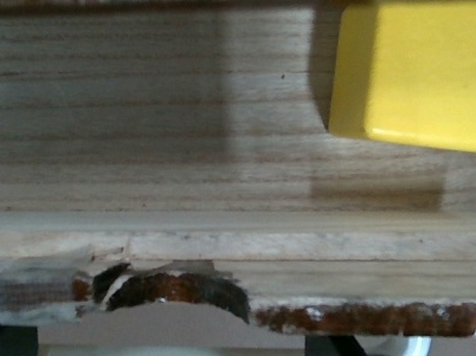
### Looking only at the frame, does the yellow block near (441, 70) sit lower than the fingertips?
no

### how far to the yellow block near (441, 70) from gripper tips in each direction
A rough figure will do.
86 mm to the right; 88 mm up; 14 mm back

